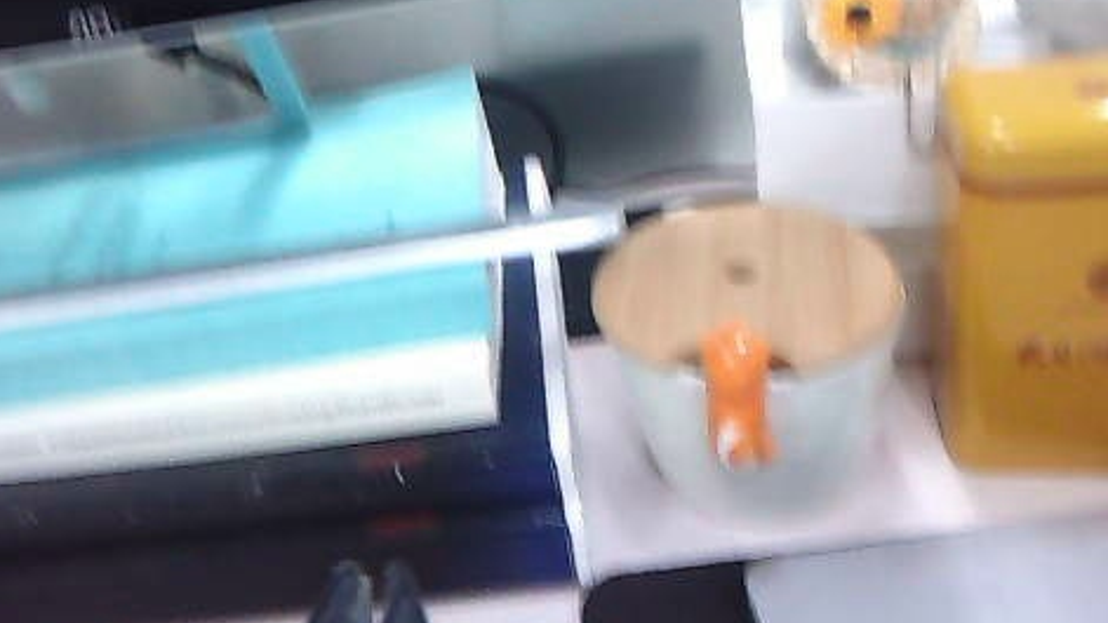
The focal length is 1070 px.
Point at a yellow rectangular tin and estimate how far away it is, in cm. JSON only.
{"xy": [1088, 259], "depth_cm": 33.6}
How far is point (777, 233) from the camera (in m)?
0.398
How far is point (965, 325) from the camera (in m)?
0.366
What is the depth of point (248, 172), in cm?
47.2
